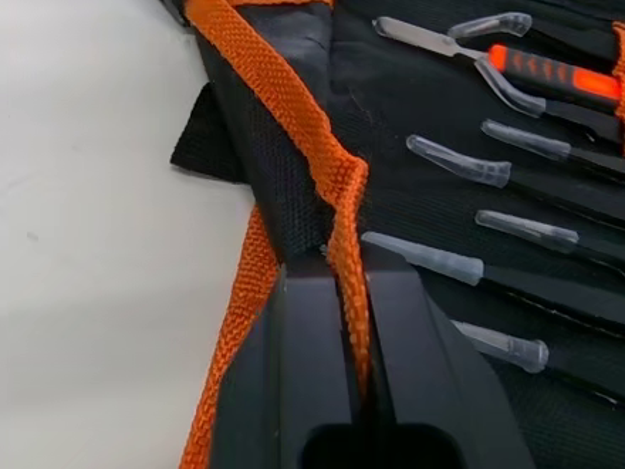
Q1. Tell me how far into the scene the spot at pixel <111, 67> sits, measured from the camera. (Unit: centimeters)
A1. 14.3 cm

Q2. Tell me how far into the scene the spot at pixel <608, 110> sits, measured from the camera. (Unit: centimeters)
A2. 17.2 cm

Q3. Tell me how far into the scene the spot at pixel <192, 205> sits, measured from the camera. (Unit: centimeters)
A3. 12.6 cm

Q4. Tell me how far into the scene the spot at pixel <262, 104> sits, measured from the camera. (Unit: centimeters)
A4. 13.4 cm

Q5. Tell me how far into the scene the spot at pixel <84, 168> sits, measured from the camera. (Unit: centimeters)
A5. 12.5 cm

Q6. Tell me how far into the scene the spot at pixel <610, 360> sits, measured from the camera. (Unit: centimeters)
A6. 12.5 cm

